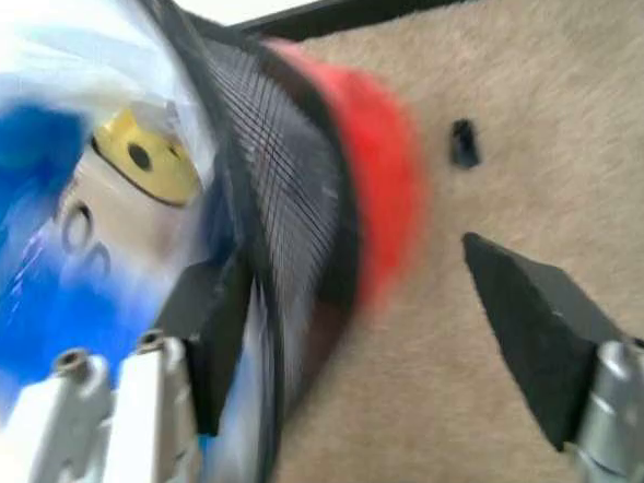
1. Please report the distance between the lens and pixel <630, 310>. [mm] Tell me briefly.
From the viewpoint of this photo, pixel <630, 310> is 353 mm away.
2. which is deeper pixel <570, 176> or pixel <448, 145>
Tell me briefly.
Of pixel <570, 176> and pixel <448, 145>, the one farther from the camera is pixel <448, 145>.
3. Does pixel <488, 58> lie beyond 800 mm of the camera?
No
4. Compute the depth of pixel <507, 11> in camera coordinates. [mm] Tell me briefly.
From the lens, pixel <507, 11> is about 482 mm away.
